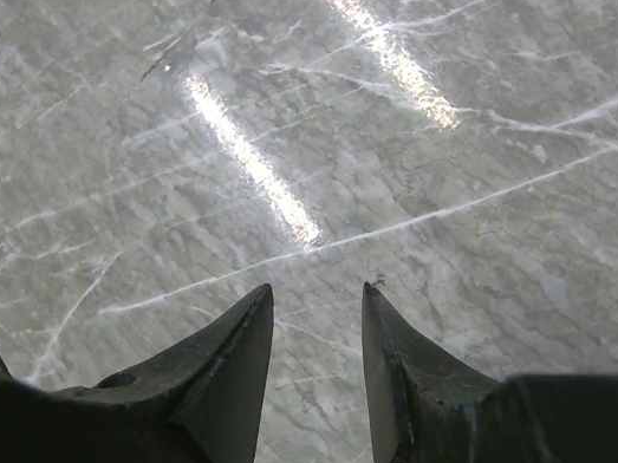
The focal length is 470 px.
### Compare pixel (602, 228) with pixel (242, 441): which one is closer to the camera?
Going with pixel (242, 441).

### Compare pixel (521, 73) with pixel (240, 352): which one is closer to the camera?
Going with pixel (240, 352).

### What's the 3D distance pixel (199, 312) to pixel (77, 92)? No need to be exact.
Around 7 inches, point to point.

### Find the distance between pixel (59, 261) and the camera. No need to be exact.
I'd estimate 14 inches.

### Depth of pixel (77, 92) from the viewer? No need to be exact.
Estimated at 13 inches.

